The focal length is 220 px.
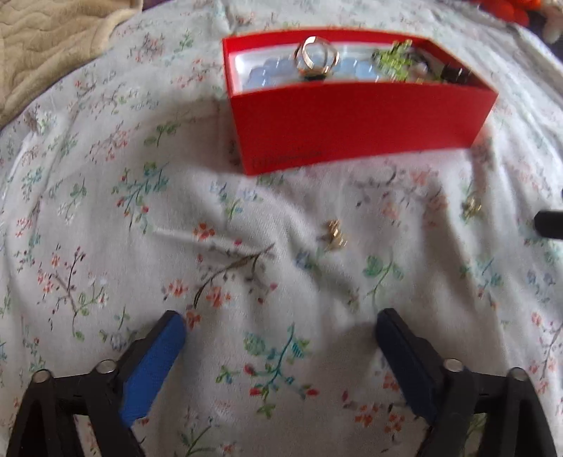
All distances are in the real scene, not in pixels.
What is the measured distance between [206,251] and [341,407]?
0.319 feet

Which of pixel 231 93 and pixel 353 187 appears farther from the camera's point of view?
pixel 353 187

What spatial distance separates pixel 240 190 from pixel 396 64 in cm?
14.9

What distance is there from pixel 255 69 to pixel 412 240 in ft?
0.455

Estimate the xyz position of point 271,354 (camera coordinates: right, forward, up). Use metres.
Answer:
(-0.004, 0.102, -0.051)

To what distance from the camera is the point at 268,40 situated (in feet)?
0.486

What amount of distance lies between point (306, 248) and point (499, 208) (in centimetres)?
13.9

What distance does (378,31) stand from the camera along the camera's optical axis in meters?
0.147

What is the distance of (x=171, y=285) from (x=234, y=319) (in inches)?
1.43

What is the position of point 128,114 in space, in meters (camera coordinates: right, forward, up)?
(-0.137, 0.182, 0.109)

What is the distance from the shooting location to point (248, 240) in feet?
0.417

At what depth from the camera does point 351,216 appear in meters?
0.133

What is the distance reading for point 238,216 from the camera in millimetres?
133

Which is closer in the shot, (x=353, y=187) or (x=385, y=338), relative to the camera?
(x=385, y=338)

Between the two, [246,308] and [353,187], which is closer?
[246,308]

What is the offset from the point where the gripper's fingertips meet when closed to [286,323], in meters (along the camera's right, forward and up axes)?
(0.003, -0.022, -0.003)

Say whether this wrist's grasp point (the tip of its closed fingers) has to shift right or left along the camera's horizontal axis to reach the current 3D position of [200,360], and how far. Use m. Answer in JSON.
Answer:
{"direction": "left", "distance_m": 0.036}

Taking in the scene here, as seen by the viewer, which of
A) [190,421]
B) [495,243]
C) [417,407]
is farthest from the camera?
[495,243]

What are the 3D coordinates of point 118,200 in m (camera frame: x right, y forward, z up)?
(-0.104, 0.141, 0.023)

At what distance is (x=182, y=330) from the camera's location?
102mm

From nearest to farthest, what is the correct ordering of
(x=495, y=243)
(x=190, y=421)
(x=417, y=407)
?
1. (x=417, y=407)
2. (x=190, y=421)
3. (x=495, y=243)

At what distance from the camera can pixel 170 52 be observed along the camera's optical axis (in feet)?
0.781

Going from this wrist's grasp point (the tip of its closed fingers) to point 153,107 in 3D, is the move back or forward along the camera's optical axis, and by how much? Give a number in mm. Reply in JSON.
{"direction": "forward", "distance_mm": 51}

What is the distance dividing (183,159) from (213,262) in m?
0.074

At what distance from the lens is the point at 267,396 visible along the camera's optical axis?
3.68 inches

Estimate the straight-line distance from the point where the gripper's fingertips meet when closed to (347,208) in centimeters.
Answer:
6.1

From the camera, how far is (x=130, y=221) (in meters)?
0.134
